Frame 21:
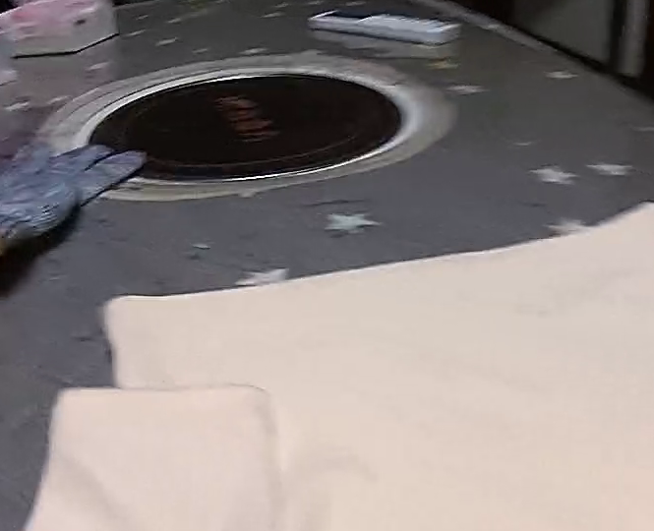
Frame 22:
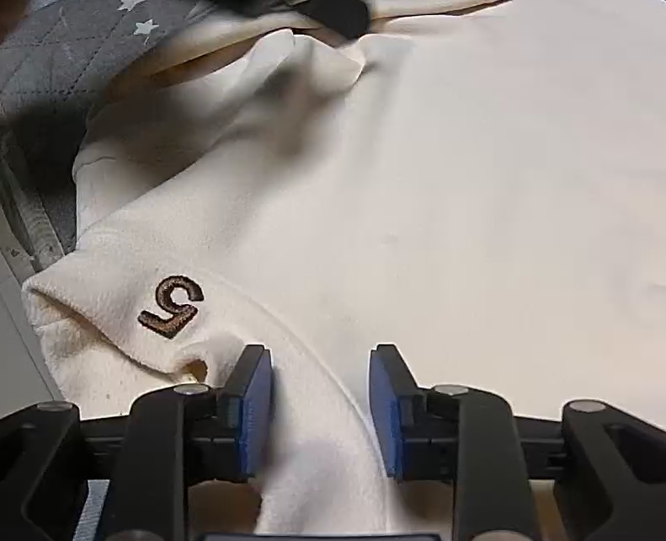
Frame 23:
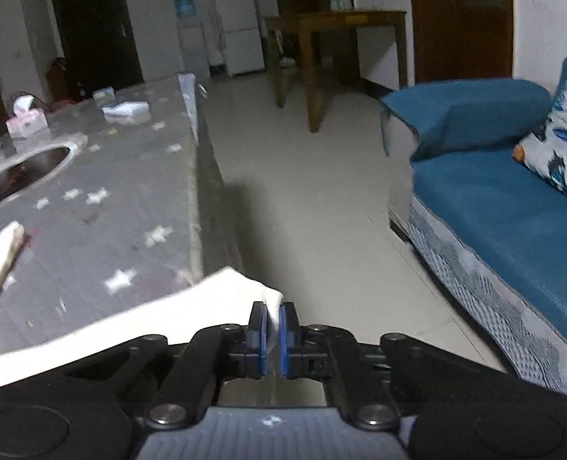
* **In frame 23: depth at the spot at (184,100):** 680 millimetres
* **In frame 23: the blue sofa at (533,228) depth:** 692 millimetres
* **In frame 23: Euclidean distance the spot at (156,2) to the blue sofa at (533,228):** 4894 millimetres
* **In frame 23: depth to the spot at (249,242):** 1379 millimetres
